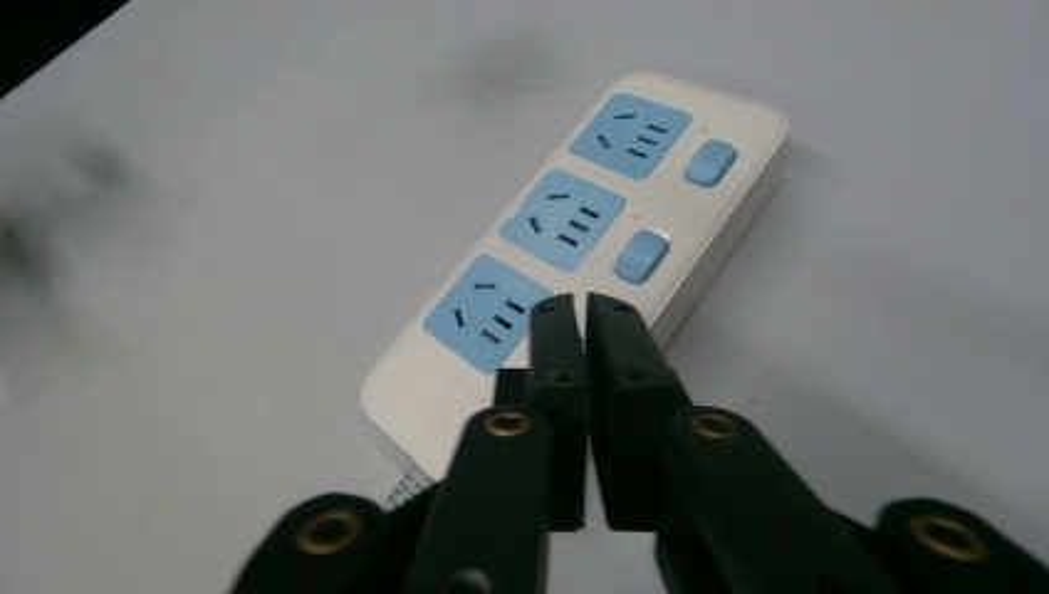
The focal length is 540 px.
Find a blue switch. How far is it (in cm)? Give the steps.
Position in the image: (642, 253)
Edge pixels: (625, 277), (656, 236)
Size in pixels = √((656 − 625)² + (277 − 236)²) = 51 px
Physical size ≈ 1.7 cm
Depth = focal length × physical size ÷ size in pixels = 540 × 1.7 ÷ 51 = 18.0 cm
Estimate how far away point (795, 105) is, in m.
0.215
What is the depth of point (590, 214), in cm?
18.4
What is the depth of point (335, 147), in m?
0.289
